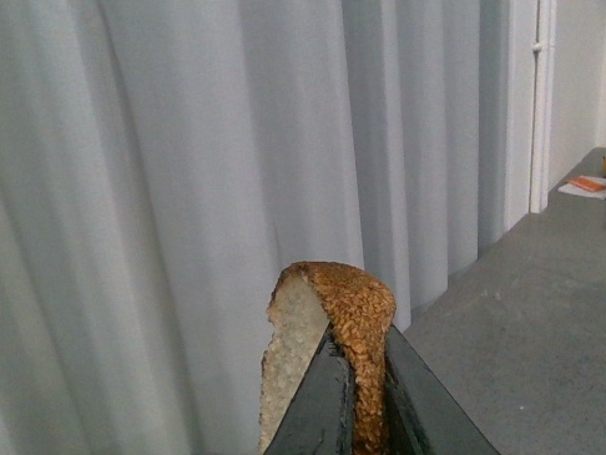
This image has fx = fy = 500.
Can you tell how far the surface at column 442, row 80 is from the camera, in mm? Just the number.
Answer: 669
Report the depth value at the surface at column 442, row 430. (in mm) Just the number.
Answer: 69
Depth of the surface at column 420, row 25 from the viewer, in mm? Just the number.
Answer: 618
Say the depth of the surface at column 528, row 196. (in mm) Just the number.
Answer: 1002
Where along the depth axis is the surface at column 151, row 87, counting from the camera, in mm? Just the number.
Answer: 431
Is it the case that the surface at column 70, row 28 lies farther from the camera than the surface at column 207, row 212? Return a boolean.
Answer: false
